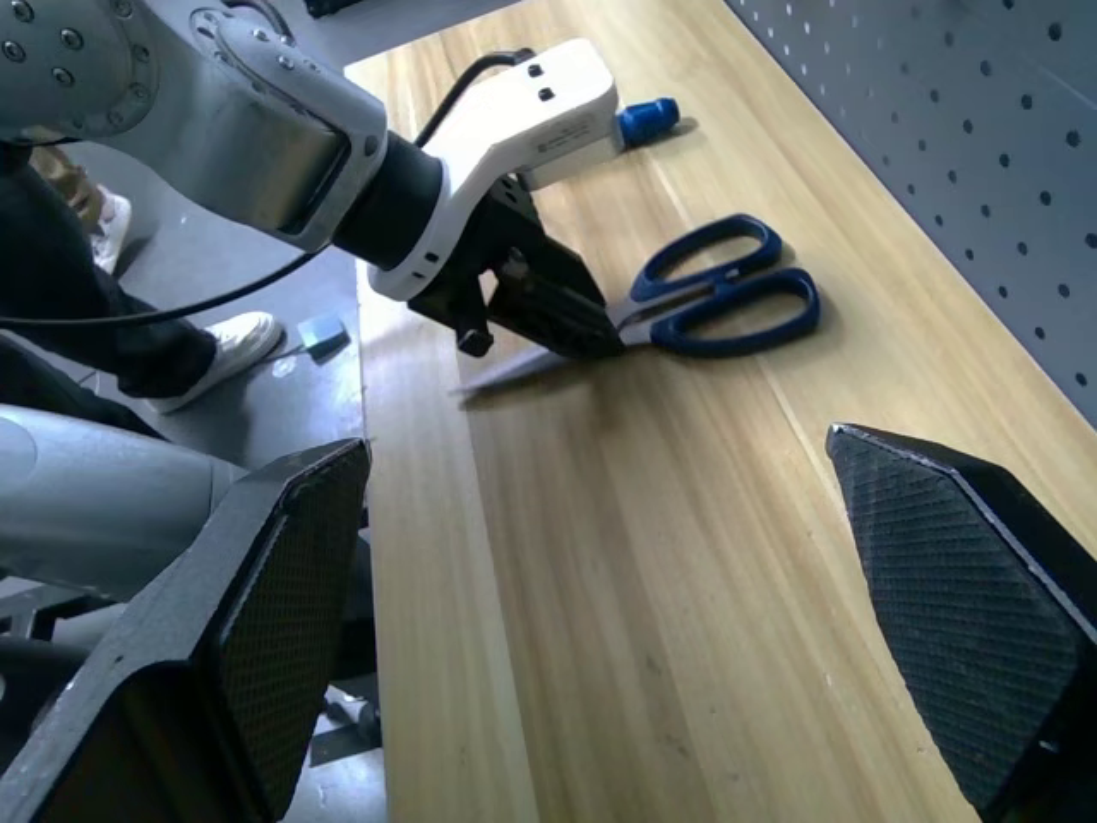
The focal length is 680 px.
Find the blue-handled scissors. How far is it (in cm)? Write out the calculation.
Position in the image: (660, 309)
Edge pixels: (620, 332), (788, 268)
Span in the image = sqrt((788 - 620)**2 + (332 - 268)**2) = 180 px
Real span ~ 8.5 cm
Distance from the camera = focal length * real span / span in the image = 680 * 8.5 / 180 = 32.1 cm
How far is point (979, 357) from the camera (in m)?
0.28
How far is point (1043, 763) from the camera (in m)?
0.06
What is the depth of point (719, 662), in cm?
23.6
